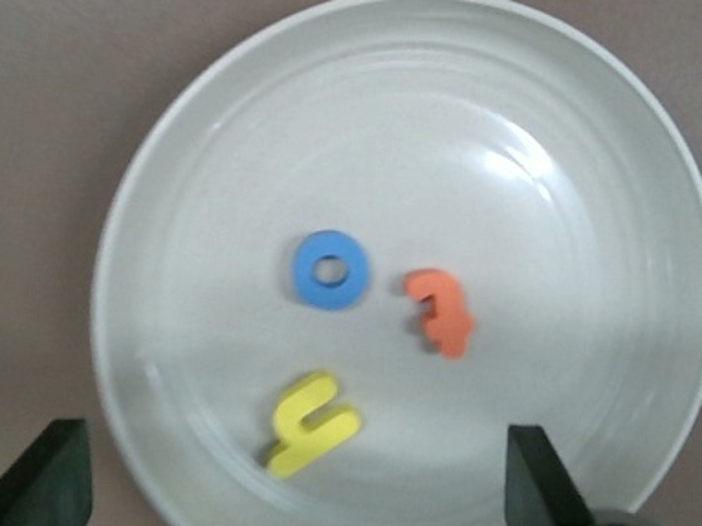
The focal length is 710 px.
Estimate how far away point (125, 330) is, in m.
0.215
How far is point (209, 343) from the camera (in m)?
0.231
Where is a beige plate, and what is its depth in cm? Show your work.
Location: (495, 107)
Edge pixels: (136, 479), (672, 120)
Apparent size = sqrt((672 - 136)**2 + (479 - 120)**2) = 645 px
Actual size ~ 19.8 cm
Depth = focal length * actual size / apparent size = 710 * 19.8 / 645 = 21.8 cm
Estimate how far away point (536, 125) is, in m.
0.236
